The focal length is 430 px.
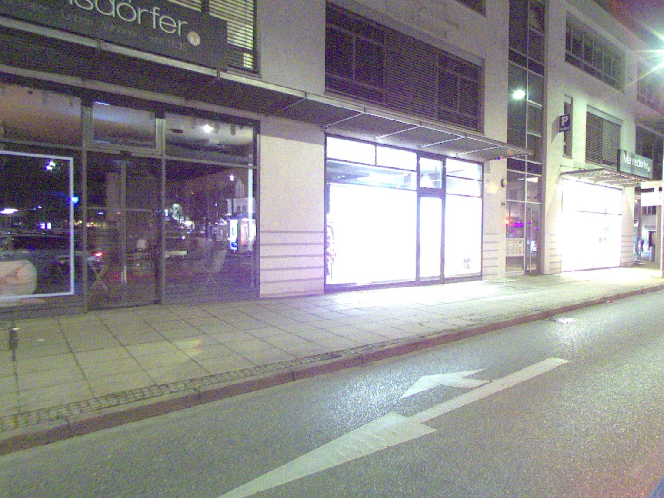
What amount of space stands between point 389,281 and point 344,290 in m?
1.47

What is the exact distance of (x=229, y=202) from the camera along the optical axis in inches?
473

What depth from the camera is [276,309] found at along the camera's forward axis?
25.2ft

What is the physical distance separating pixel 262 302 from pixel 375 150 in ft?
18.8

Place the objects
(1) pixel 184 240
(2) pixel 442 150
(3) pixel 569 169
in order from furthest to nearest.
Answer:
(3) pixel 569 169, (1) pixel 184 240, (2) pixel 442 150

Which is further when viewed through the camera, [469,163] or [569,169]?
[569,169]

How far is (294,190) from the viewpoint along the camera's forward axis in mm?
9182

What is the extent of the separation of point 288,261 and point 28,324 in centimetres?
452

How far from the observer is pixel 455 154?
12.3m

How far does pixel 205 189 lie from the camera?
44.0 feet

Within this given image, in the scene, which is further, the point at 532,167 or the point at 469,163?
the point at 532,167

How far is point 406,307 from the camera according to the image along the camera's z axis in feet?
27.1

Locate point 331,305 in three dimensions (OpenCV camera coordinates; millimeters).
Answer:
(-7, 1033, 8215)

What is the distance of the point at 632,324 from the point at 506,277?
642 cm

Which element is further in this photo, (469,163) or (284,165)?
(469,163)

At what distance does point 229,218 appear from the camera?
1204cm

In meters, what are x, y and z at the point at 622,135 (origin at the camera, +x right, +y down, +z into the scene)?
(13.68, -5.15, 19.83)

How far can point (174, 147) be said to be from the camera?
9.80m

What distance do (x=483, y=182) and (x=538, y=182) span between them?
4.09 m

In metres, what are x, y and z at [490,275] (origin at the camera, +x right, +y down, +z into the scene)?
(5.02, 0.79, 13.52)

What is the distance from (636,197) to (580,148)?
20.7 feet

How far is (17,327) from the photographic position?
5943 millimetres

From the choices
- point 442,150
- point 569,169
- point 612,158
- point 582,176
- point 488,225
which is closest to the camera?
point 442,150
